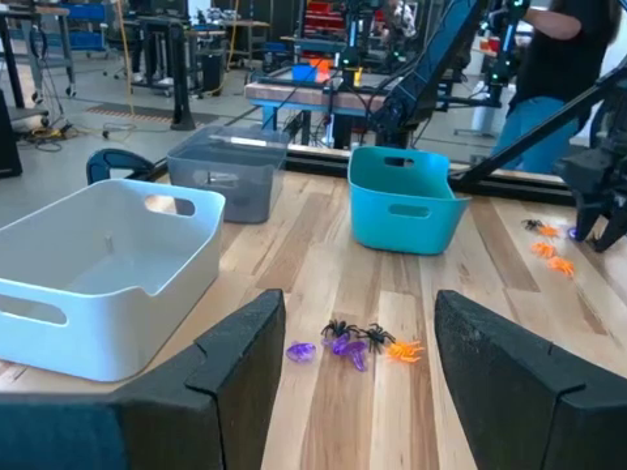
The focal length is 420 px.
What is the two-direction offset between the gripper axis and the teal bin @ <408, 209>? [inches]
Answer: 3.3 right / 3.1 down
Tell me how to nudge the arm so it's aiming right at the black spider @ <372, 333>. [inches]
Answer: 1.2 right / 5.9 down
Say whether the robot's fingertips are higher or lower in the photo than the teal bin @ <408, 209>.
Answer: lower
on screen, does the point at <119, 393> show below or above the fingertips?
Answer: below
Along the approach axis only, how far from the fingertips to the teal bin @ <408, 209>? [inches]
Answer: 14.6
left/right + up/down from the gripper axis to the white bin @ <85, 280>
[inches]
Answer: 9.6 left / 4.8 down
